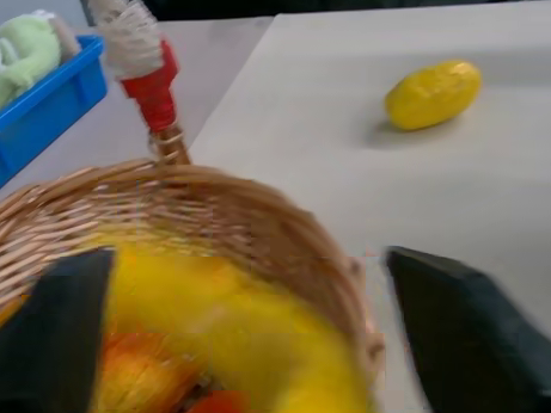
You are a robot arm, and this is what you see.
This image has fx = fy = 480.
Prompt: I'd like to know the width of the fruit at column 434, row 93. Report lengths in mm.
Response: 45 mm

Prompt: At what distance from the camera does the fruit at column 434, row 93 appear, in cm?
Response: 35.9 cm

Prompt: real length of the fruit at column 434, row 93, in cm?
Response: 7.4 cm

